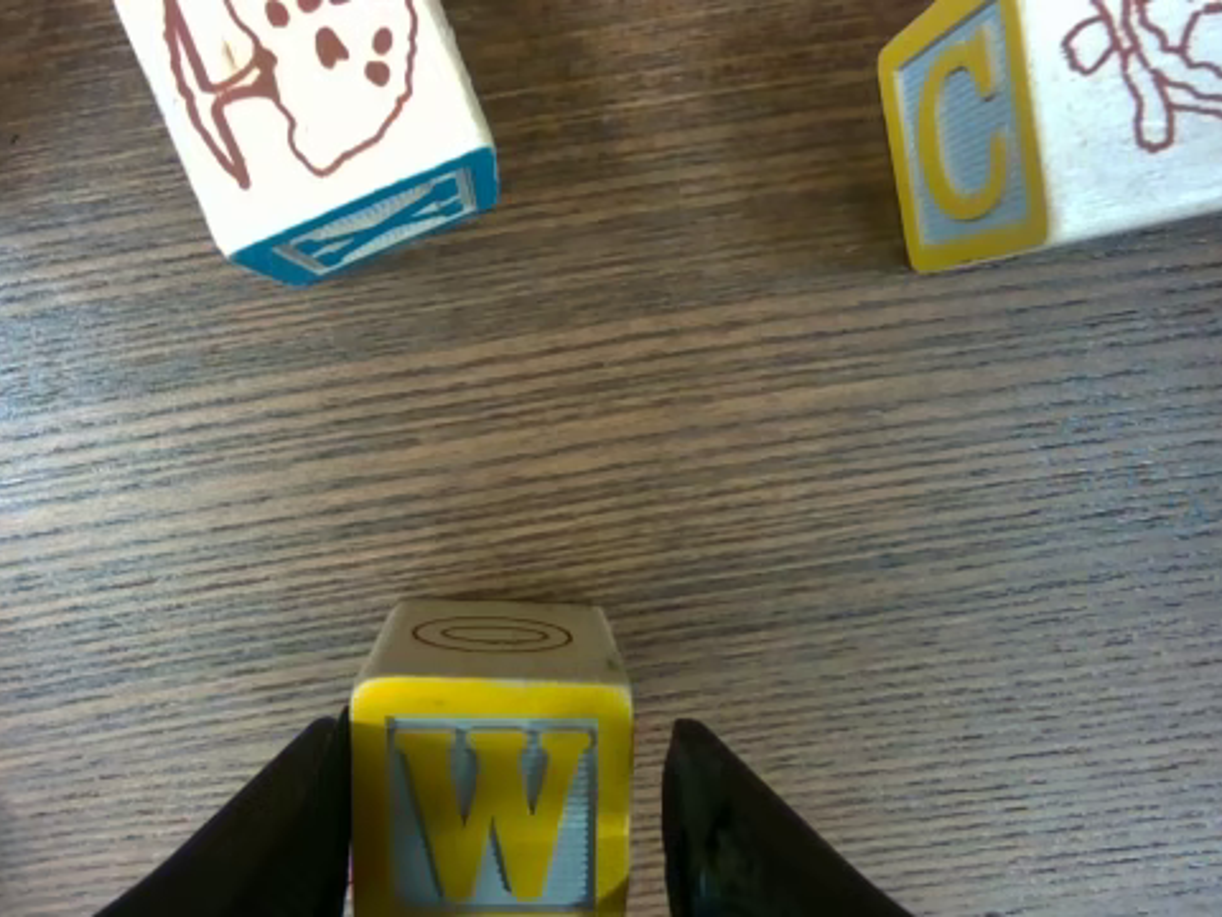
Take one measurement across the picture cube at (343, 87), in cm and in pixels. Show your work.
Real size ≈ 3.1 cm
Edges: (179, 156), (454, 41)
Size in pixels = √((454 − 179)² + (156 − 41)²) = 298 px
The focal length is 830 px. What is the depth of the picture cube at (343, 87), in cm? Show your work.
Depth = focal length × real size / size in pixels = 830 × 3.1 / 298 = 8.6 cm
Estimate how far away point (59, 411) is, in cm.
11.7
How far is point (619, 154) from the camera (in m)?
0.113
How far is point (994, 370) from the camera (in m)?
0.115
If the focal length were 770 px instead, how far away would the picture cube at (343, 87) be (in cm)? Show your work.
Depth = focal length × real size / size in pixels = 770 × 3.1 / 298 = 8.0 cm
